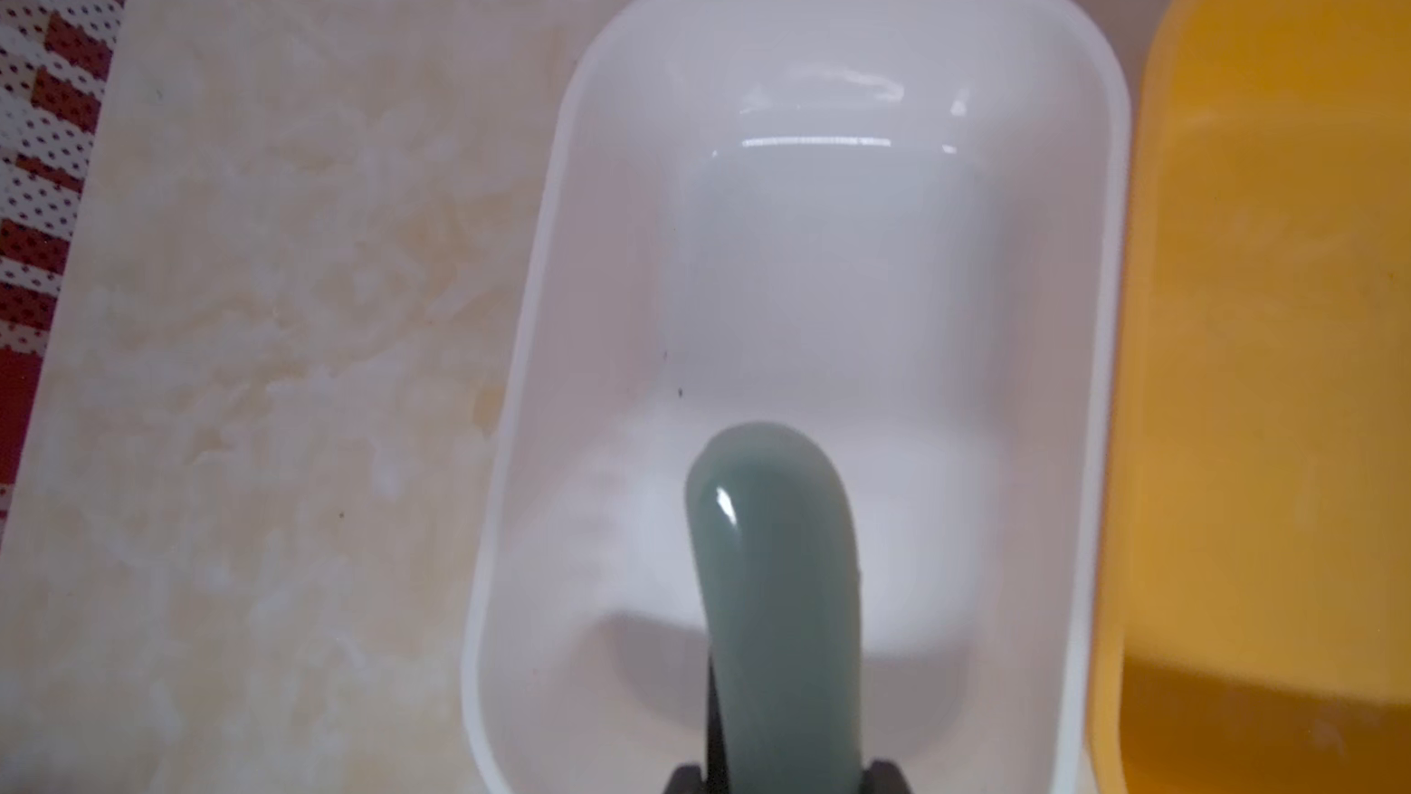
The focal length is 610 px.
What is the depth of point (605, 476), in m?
0.22
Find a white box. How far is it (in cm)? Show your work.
Location: (529, 338)
Edge pixels: (506, 392), (1103, 458)
Size in pixels = √((1103 - 506)² + (458 - 392)²) = 601 px
True size ≈ 15.9 cm
Depth = focal length · true size / size in pixels = 610 · 15.9 / 601 = 16.1 cm
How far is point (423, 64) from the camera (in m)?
0.28
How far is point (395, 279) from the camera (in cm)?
26.4
